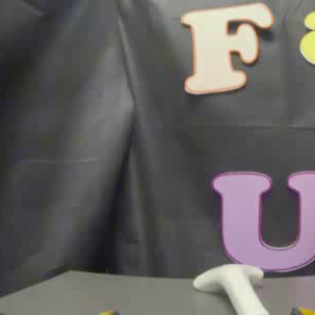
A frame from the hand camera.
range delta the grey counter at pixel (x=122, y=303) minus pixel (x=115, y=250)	-37.1 cm
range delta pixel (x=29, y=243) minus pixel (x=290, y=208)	-18.1 cm
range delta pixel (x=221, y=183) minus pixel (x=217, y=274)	39.1 cm
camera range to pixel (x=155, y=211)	86.4 cm
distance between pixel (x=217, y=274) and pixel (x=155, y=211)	41.5 cm
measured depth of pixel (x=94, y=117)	79.0 cm
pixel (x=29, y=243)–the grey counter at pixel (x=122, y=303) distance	26.4 cm
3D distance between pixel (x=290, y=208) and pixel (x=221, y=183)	18.9 cm
